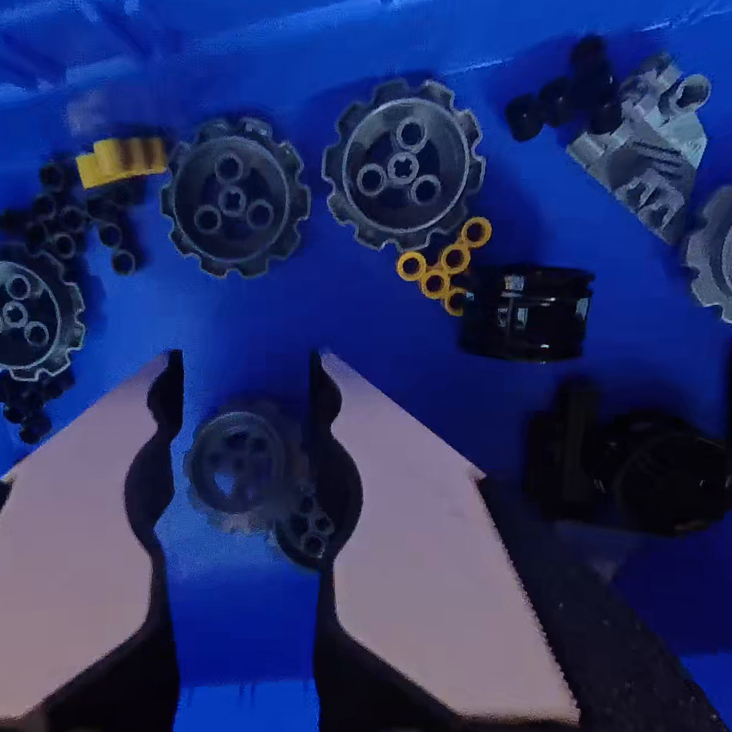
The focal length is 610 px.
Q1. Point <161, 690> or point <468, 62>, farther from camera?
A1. Point <468, 62> is the more distant one.

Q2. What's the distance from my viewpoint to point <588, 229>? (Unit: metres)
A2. Point <588, 229> sits about 0.178m away.

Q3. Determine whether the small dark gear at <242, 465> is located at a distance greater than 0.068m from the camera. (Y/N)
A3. Y

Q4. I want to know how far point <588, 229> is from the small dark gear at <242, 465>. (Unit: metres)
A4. Around 0.111m.

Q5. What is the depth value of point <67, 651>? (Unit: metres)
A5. Roughly 0.061m.

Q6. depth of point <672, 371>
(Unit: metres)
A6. 0.189m or so.

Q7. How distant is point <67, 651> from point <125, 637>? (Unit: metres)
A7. About 0.007m.

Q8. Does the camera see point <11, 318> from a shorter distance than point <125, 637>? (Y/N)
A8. N

